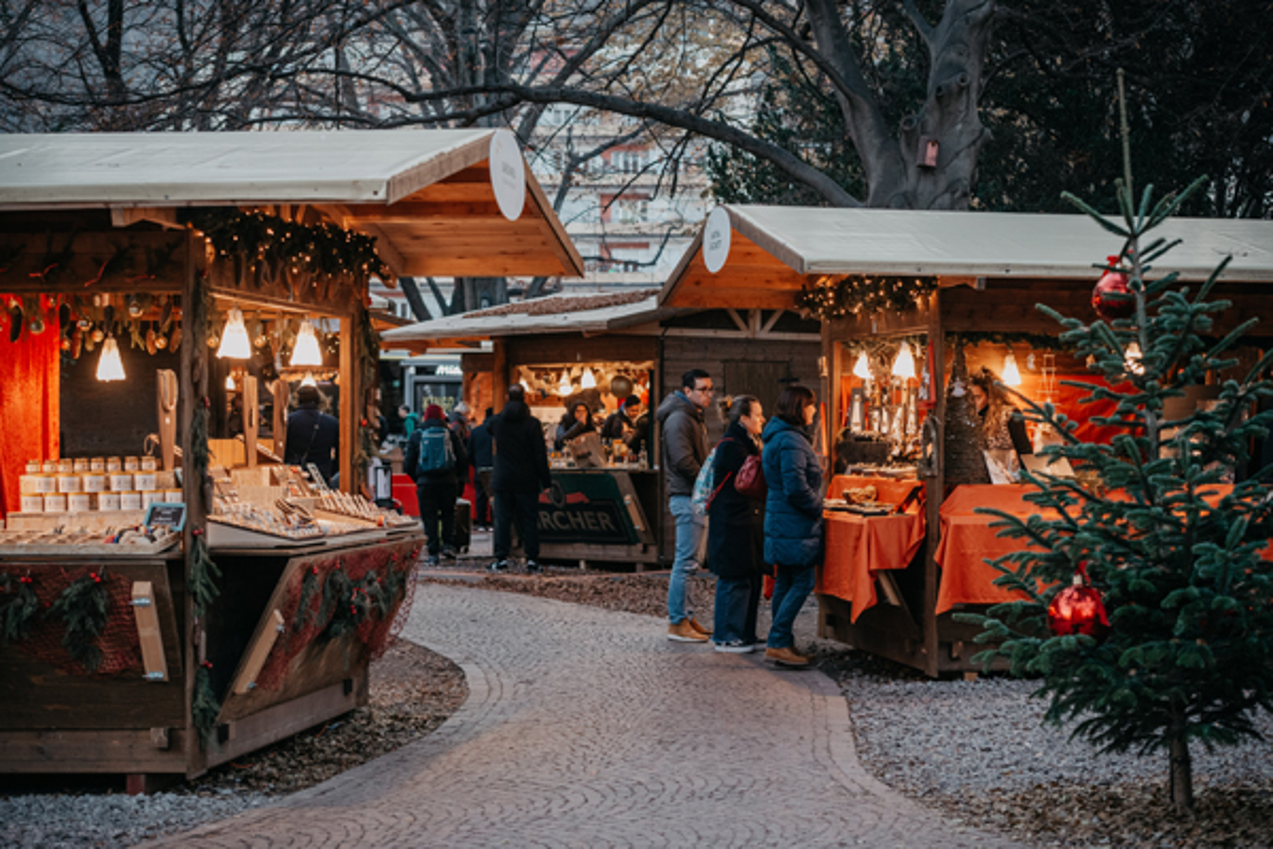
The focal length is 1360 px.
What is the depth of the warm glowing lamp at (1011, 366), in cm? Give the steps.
Edges: (1007, 352), (1017, 386)
Actual size ≈ 25.6 cm
Size in the image = √((1017 − 1007)² + (386 − 352)²) = 35 px
Distance from the camera = focal length × actual size / size in the image = 1360 × 25.6 / 35 = 994.7 cm
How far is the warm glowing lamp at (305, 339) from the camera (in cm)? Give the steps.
Edges: (305, 318), (305, 365)
Actual size ≈ 29.0 cm
Size in the image = 365 − 318 = 47 px
Distance from the camera = focal length × actual size / size in the image = 1360 × 29.0 / 47 = 839.1 cm
